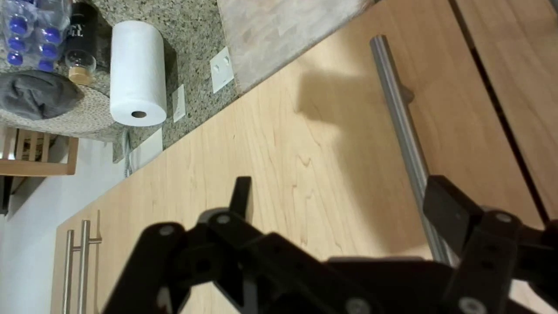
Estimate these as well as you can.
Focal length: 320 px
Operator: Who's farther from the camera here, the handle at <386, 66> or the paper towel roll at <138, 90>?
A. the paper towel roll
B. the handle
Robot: A
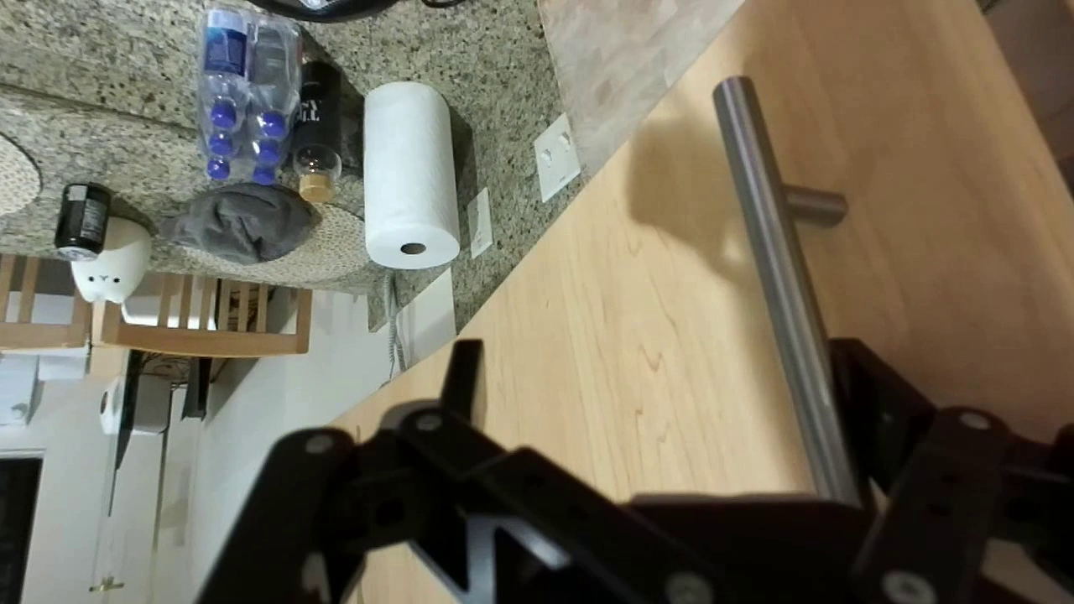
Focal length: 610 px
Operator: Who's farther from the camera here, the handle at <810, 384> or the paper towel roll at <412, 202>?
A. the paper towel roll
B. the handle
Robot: A
